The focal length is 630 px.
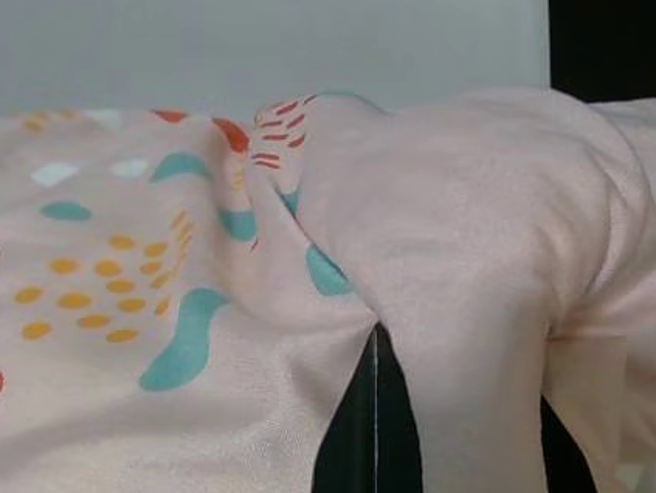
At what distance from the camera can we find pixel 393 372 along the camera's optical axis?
77 millimetres

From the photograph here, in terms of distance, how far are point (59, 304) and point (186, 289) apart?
0.099 feet

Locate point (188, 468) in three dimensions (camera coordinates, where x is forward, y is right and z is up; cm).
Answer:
(10.9, -2.3, -3.8)

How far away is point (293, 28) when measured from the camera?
427 mm

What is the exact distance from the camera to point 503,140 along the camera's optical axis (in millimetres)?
116

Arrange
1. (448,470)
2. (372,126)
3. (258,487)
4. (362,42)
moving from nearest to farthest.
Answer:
(448,470), (258,487), (372,126), (362,42)

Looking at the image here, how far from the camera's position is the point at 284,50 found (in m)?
0.436

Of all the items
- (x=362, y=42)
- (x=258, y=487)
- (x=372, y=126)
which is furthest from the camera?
(x=362, y=42)

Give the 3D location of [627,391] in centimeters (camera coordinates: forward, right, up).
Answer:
(12.4, 6.1, -3.0)

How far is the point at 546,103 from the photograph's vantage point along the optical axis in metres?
0.130

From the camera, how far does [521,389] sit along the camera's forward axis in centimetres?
7.3

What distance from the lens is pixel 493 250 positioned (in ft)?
0.290

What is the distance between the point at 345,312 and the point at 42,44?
0.427m

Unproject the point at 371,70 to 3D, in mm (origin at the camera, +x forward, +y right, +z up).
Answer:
(435, 31, 123)

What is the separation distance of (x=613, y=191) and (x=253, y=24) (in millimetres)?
365

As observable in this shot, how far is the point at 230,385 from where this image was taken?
119mm

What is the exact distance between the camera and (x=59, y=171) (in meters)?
0.204

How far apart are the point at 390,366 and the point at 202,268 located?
87mm

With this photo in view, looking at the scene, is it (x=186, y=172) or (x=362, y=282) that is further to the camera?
(x=186, y=172)

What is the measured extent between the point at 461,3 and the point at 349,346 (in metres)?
0.351

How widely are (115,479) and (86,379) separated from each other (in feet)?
0.089

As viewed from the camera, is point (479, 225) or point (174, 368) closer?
point (479, 225)
